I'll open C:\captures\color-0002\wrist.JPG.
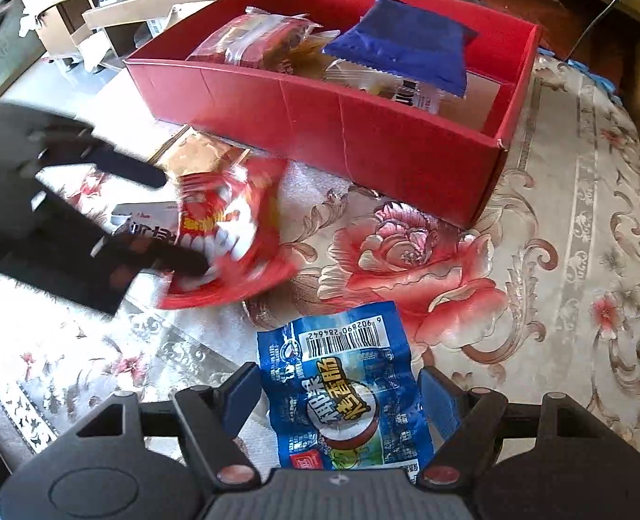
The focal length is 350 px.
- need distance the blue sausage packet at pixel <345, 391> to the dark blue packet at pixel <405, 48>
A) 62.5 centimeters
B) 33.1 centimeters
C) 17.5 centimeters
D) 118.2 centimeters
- C)
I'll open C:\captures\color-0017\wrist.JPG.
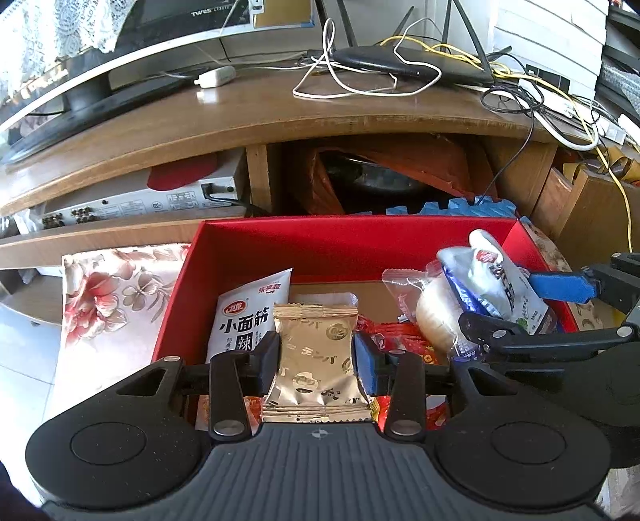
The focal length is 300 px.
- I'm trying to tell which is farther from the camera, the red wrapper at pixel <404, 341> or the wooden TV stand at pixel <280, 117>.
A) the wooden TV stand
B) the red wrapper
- A)
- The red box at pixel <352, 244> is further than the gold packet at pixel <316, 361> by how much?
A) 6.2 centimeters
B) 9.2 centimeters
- B)
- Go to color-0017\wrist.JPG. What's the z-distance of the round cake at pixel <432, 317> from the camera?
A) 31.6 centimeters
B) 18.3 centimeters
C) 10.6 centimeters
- B)
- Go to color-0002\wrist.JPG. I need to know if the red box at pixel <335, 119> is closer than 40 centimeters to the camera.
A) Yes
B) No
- A)
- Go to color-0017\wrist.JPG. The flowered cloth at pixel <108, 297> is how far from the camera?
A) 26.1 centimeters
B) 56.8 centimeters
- A)
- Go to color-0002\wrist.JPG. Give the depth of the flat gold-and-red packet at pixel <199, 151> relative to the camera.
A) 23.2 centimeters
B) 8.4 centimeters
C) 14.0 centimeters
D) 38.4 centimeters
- A)
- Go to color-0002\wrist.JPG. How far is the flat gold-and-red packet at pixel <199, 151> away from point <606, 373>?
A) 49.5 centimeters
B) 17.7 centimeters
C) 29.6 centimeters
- C)
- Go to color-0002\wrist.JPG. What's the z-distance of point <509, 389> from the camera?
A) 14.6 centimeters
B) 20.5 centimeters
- A)
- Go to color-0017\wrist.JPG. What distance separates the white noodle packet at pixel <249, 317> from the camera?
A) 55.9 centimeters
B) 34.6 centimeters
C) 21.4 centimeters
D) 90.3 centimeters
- C)
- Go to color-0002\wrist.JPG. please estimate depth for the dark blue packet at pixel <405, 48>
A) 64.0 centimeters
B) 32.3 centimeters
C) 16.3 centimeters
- C)
